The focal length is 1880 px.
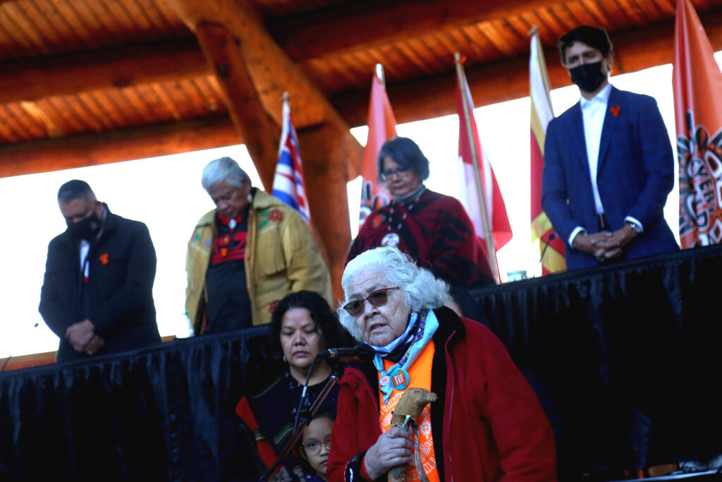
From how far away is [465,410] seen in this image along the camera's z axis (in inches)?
165

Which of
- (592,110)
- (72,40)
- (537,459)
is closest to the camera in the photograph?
(537,459)

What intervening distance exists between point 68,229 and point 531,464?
178 inches

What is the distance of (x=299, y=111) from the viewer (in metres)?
13.9

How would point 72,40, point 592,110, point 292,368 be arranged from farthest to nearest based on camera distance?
point 72,40 > point 592,110 > point 292,368

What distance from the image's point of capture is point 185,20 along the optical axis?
12.1 metres

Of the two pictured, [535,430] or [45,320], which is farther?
[45,320]

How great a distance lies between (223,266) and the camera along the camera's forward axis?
779cm

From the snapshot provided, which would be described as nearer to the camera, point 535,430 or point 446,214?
point 535,430

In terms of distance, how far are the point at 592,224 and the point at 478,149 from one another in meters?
4.37

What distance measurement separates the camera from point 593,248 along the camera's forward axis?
669 centimetres

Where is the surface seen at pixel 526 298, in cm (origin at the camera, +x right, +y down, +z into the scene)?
(56, 20, 638)

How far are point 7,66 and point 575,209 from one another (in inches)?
306

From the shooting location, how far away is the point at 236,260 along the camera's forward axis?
306 inches

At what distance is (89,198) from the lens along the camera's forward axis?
814 cm

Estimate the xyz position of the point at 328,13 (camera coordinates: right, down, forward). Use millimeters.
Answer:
(-228, -1616, 13310)

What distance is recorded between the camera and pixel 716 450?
5.63m

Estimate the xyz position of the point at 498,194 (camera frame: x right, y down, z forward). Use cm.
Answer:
(82, -28, 1112)

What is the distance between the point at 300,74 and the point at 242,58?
2.88 ft

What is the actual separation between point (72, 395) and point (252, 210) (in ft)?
4.01

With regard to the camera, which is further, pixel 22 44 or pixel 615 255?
pixel 22 44

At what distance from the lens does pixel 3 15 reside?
519 inches

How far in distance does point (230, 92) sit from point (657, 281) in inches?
279
